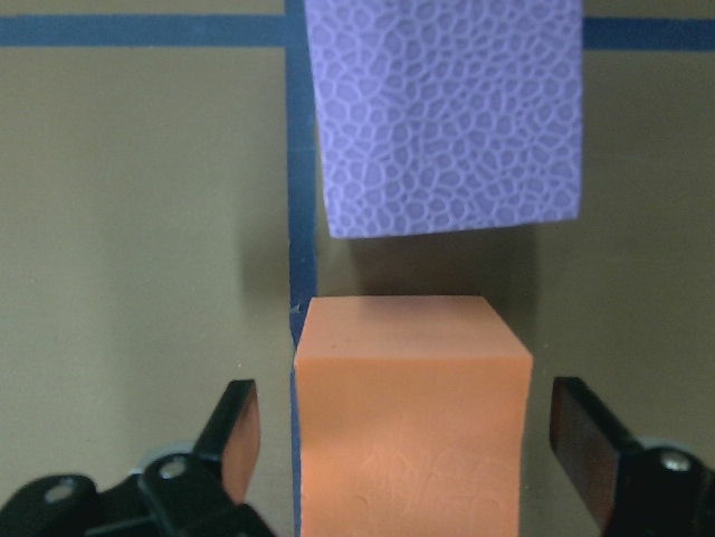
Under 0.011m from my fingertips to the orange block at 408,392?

no

